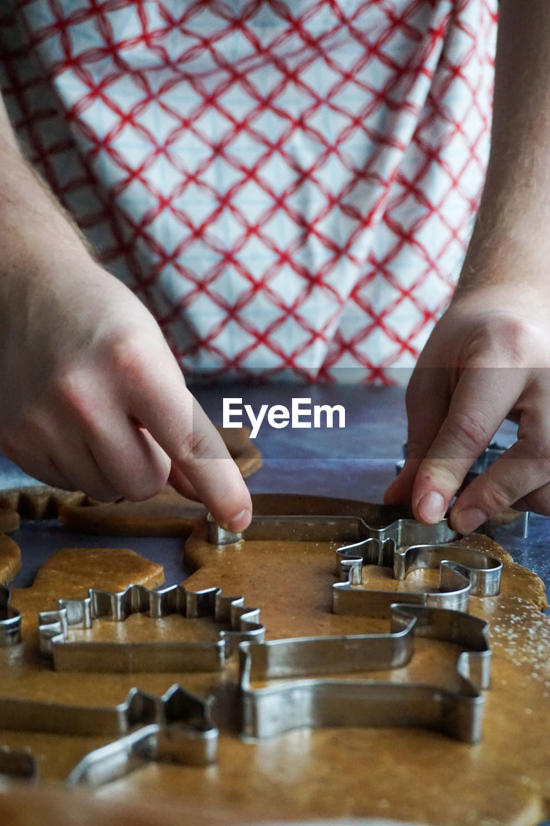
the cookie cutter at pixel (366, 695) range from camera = 42.9 cm
